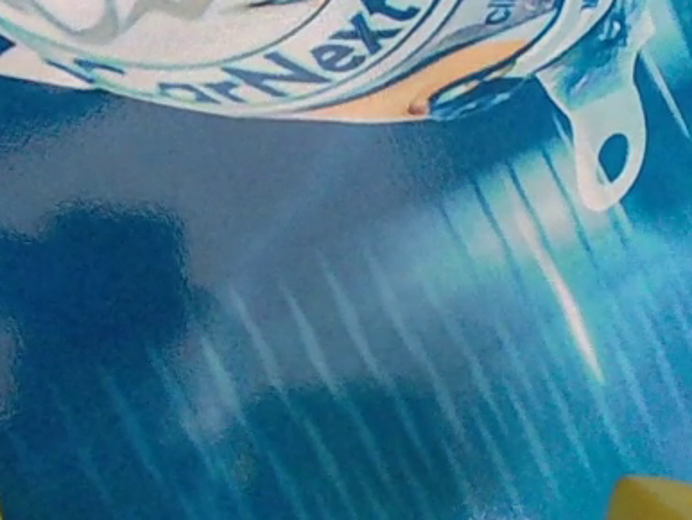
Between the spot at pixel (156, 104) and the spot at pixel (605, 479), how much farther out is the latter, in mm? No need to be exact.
25 millimetres.

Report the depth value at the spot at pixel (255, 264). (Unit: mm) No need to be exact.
105 millimetres.

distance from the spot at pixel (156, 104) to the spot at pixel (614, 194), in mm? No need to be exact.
80 millimetres.

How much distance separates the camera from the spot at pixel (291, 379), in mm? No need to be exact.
107 millimetres.

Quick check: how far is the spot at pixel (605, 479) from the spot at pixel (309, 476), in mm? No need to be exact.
54 millimetres.

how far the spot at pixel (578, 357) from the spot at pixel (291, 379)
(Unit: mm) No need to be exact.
51 millimetres.

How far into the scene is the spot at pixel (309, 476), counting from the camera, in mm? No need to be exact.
107 millimetres.

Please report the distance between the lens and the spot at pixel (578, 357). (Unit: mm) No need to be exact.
124 millimetres.

